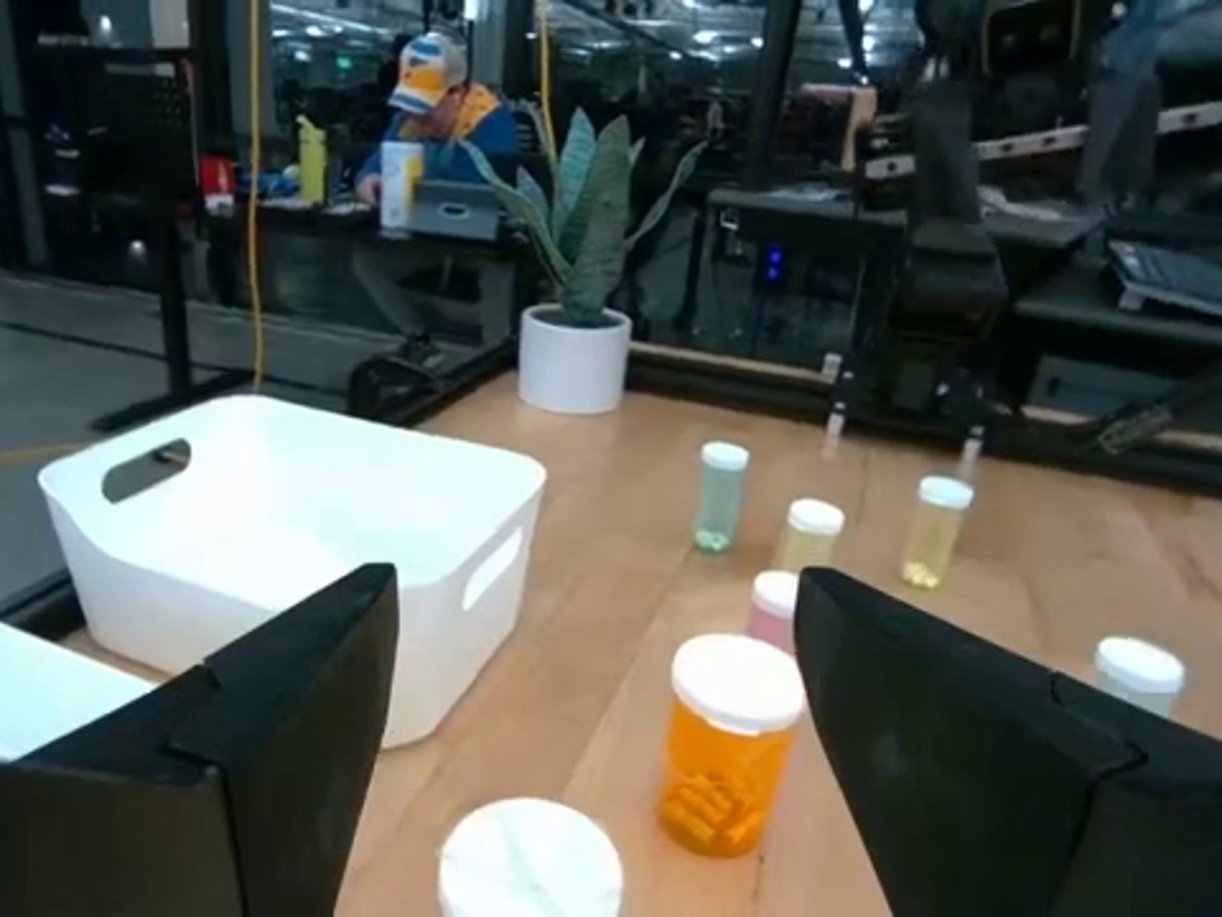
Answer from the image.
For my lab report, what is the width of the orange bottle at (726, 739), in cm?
3.9
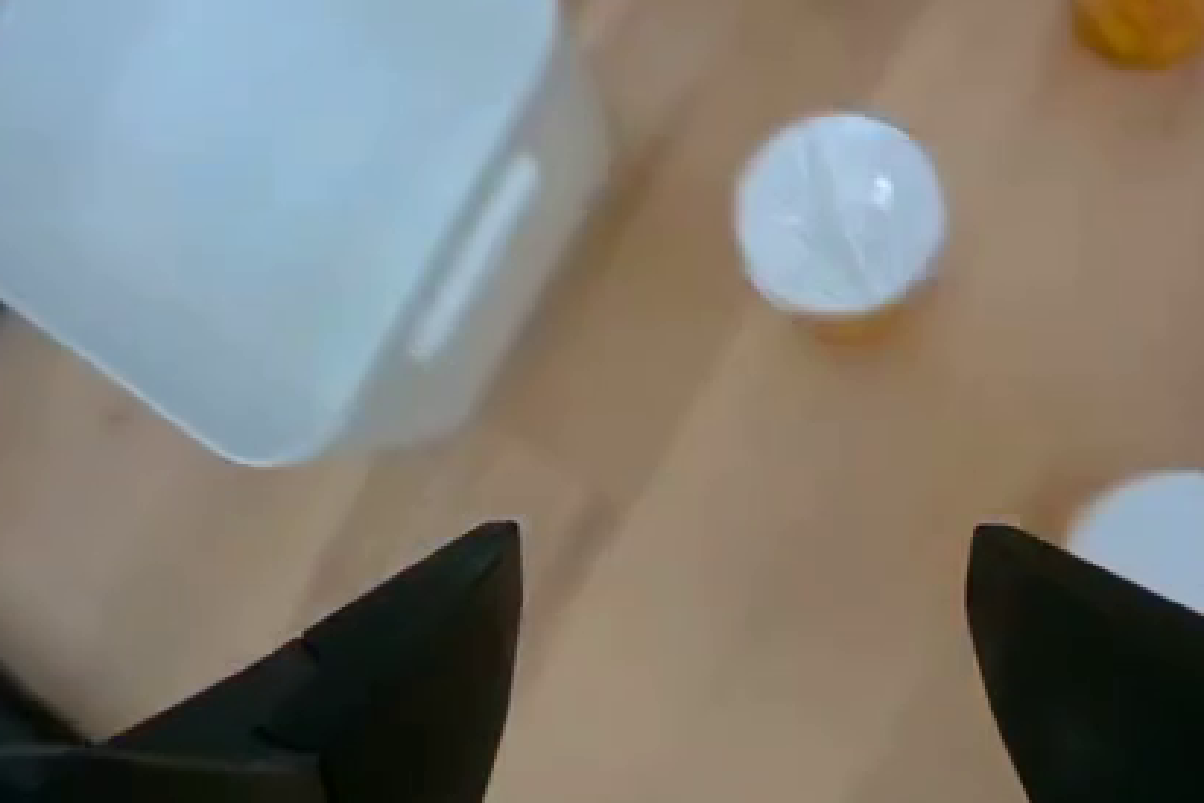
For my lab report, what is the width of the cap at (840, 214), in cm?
4.5
